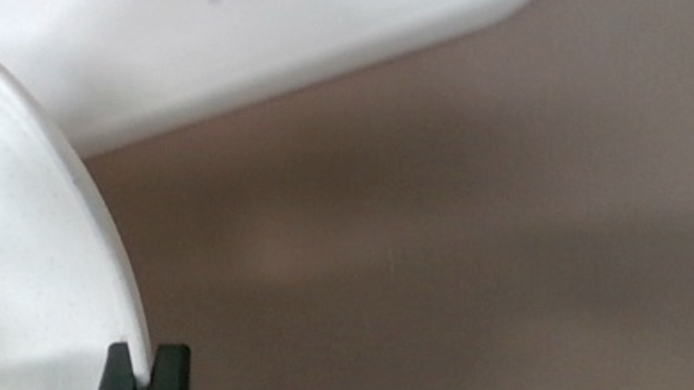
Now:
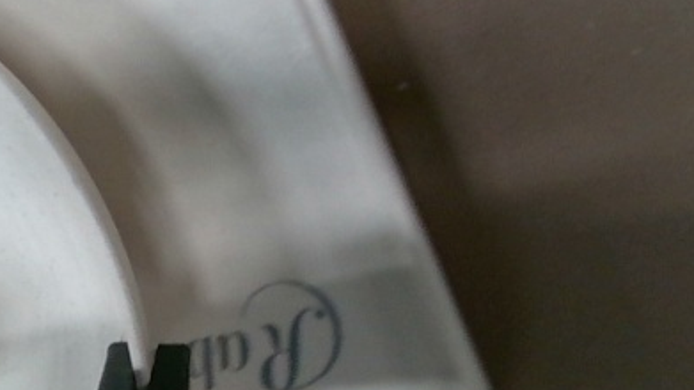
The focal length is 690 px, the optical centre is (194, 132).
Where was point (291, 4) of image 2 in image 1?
out of view
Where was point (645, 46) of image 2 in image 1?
out of view
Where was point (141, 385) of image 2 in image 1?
on the gripper
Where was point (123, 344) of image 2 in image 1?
on the gripper
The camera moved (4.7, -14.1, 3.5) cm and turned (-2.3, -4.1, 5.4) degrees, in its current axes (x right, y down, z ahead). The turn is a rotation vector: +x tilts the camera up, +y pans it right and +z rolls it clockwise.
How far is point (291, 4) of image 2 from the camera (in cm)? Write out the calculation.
Match in image 1: out of view, so can't triangulate
Depth ≈ 14.5 cm
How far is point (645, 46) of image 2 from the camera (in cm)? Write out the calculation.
Match in image 1: out of view, so can't triangulate
Depth ≈ 11.8 cm
